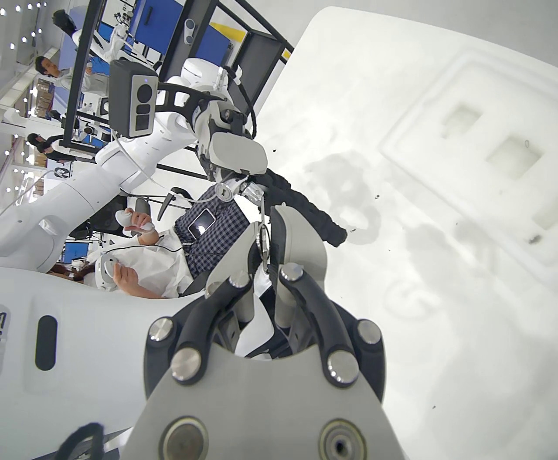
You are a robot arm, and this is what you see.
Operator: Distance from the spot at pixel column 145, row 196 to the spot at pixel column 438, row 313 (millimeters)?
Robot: 2550 millimeters.
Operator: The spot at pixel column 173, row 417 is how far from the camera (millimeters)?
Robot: 45 millimeters.
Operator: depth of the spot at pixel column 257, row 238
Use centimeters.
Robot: 11.5 centimeters.
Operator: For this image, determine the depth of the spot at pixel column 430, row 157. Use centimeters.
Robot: 32.5 centimeters.
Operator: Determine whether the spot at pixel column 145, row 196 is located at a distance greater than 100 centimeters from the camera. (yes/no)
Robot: Yes.
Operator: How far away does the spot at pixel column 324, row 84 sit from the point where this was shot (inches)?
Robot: 19.7 inches.
